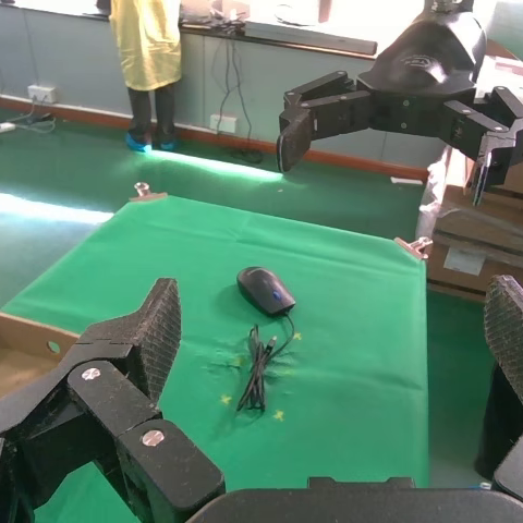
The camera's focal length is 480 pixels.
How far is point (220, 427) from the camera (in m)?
0.529
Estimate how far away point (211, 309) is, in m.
0.702
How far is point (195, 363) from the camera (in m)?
0.605
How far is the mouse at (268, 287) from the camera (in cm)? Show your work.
Physical span ~ 6.1 cm
Edges: (252, 304), (279, 277)
Apparent span = sqrt((279 - 252)**2 + (304 - 277)**2) = 38 px
Distance = focal length * physical span / apparent span = 480 * 6.1 / 38 = 77.1 cm
